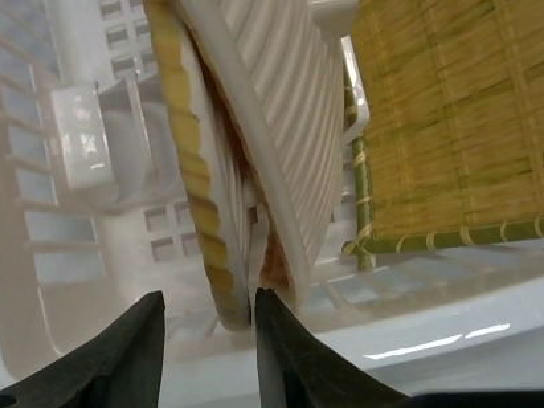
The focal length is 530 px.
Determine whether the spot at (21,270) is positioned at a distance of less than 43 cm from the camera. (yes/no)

yes

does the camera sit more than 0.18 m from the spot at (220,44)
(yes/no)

no

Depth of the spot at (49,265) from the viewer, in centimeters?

23.2 cm

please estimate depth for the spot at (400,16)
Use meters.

0.263 m

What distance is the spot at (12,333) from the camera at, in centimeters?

19.1 cm

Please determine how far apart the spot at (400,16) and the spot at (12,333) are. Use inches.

8.9 in

